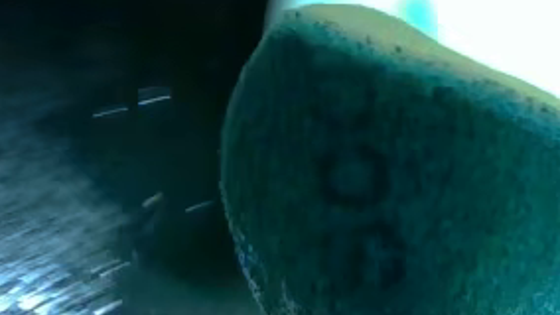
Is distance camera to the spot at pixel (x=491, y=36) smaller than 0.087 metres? no
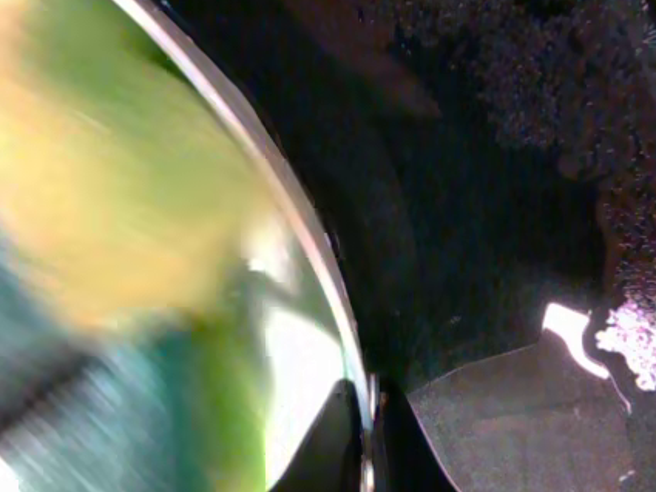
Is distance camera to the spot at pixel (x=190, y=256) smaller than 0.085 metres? no
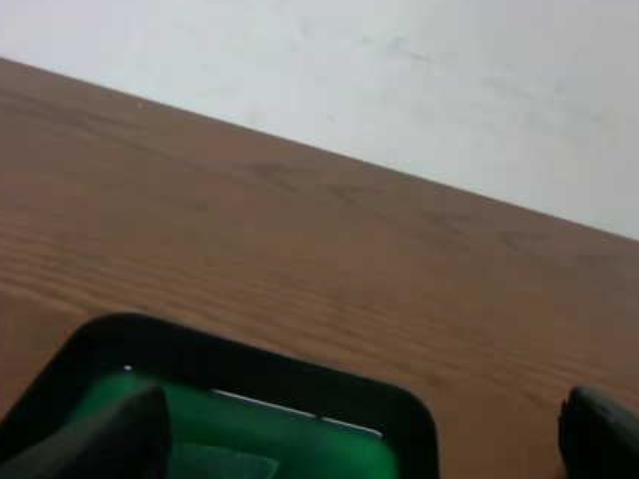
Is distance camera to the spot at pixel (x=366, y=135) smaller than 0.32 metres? no
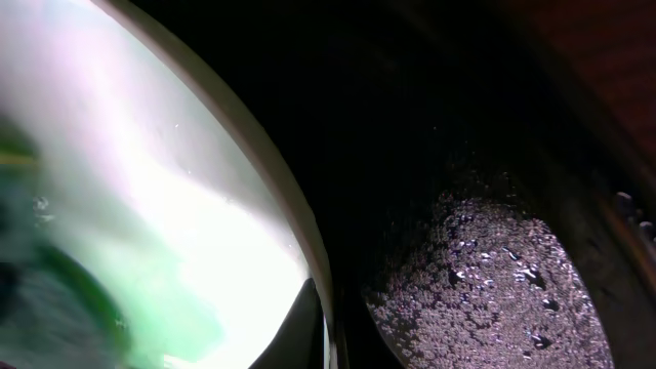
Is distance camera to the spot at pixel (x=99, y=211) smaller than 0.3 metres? yes
